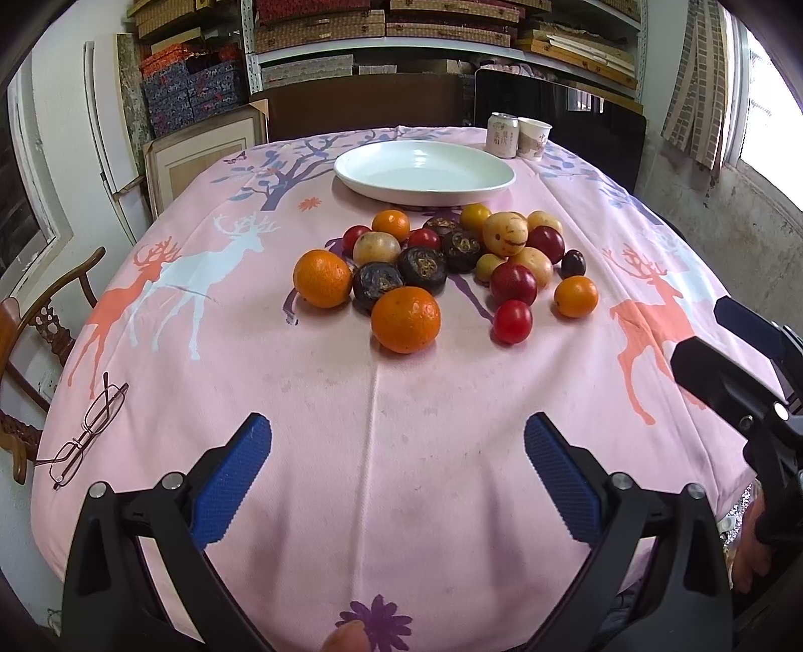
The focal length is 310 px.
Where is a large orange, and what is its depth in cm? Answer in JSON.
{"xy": [405, 319], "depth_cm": 19.2}
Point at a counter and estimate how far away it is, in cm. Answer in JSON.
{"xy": [352, 401], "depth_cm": 18.8}
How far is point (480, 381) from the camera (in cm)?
19.6
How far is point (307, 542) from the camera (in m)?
0.128
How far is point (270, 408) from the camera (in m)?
0.183
